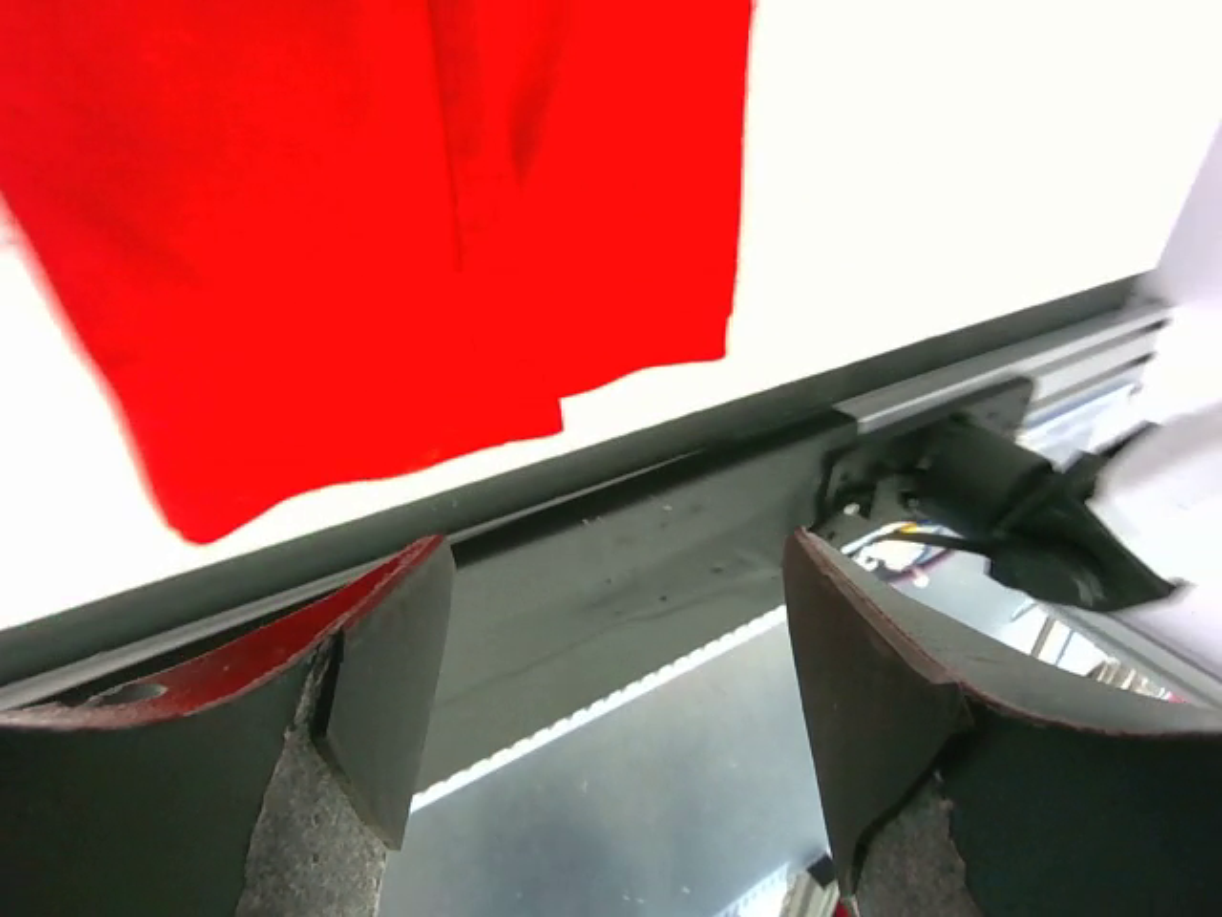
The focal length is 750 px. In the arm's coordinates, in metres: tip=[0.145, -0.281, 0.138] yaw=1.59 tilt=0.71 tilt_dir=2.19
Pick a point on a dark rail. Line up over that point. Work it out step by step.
Dark rail: at (631, 554)
Going straight down, the gripper lands at: (395, 371)
Error right in the image ≈ 0.097 m
Error up in the image ≈ -0.117 m
Image right, in the arm's axes = (cos(yaw), sin(yaw)) = (cos(1.59), sin(1.59)) = (-0.019, 1.000)
Image up, in the arm's axes = (-sin(yaw), cos(yaw)) = (-1.000, -0.019)
Move = error right × image right + error up × image up = 0.097 × (-0.019, 1.000) + (-0.117) × (-1.000, -0.019) = (0.115, 0.099) m
Target = tip + move = (0.145, -0.281) + (0.115, 0.099) = (0.260, -0.182) m
Distance to move = √(0.115² + 0.099²) = 0.152 m
Lined up already (within 0.02 m)? 0.152 ≥ 0.02, so no
